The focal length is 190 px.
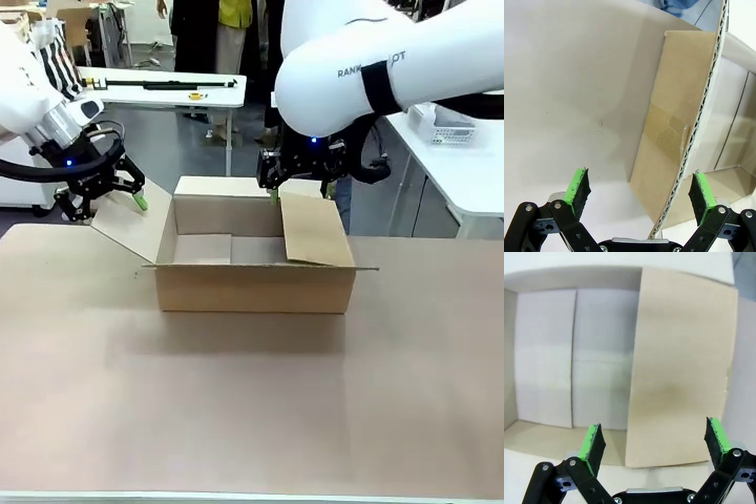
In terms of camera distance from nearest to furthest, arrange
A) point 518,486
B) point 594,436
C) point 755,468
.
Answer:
1. point 755,468
2. point 594,436
3. point 518,486

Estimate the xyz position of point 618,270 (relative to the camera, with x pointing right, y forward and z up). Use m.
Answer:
(-0.016, 0.202, 0.127)

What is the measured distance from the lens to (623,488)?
0.25 m

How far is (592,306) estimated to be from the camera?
11.90 inches

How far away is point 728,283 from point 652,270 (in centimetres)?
9.5

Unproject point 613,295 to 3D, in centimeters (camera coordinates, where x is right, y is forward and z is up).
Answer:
(-3.0, 29.8, 13.7)

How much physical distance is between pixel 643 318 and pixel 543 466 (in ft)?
0.52

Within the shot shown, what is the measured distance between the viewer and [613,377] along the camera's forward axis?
0.32m

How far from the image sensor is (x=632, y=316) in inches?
11.97

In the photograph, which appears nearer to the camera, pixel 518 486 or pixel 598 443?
pixel 598 443

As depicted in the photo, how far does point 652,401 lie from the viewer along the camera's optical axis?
207mm

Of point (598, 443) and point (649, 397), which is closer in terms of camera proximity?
point (598, 443)

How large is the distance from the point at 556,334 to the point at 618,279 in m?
0.14

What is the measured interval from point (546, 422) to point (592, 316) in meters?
0.21

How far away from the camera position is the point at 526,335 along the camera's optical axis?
0.31 metres

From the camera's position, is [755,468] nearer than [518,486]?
Yes

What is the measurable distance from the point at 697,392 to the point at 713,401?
1.03 inches

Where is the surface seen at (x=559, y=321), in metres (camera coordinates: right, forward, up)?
(-0.122, 0.306, 0.097)

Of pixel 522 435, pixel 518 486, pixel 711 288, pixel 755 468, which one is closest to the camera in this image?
pixel 755 468

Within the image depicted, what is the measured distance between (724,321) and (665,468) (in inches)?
8.13

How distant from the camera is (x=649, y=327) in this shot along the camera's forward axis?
0.19m

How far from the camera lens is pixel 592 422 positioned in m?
0.34

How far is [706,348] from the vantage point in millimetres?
200
